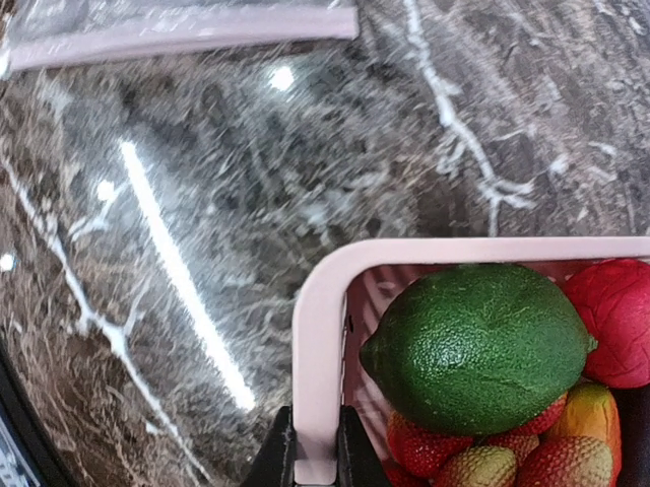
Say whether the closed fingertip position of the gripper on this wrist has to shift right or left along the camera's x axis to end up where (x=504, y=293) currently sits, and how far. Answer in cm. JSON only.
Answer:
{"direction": "right", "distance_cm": 5.3}

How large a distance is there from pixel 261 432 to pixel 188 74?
0.199m

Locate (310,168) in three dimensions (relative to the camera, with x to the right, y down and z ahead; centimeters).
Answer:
(-0.3, -3.6, 16.4)

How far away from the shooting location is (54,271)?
174 mm

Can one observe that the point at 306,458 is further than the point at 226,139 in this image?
No

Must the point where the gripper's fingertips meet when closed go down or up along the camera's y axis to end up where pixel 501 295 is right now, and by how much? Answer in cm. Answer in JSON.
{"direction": "up", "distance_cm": 3.8}

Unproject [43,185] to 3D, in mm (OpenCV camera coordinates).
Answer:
(-175, -38, 174)

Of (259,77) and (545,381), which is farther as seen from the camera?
(259,77)

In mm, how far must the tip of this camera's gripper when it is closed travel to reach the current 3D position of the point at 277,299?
78

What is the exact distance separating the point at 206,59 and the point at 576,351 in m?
0.212

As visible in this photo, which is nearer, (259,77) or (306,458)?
(306,458)

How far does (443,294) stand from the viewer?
0.092 m

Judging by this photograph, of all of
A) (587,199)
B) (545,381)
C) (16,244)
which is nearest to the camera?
(545,381)

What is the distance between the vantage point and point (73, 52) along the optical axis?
0.566ft

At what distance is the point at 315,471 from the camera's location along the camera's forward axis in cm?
8.2

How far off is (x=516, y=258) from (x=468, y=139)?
8.8 cm

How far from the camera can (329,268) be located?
0.091m

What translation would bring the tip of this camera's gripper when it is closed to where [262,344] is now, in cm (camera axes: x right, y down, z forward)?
(-2.7, -0.2, 7.3)

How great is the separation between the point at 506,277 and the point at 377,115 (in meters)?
0.105

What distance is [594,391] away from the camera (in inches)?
3.65

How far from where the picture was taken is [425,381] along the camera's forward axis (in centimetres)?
8.4

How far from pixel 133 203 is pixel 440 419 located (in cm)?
17.3

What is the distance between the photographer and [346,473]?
0.062 meters

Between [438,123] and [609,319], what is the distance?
11.9 cm

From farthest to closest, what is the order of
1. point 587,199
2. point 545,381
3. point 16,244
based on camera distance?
1. point 16,244
2. point 587,199
3. point 545,381

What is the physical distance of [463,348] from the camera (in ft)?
0.266

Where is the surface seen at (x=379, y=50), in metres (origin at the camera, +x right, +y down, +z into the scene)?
(0.033, -0.102, 0.162)
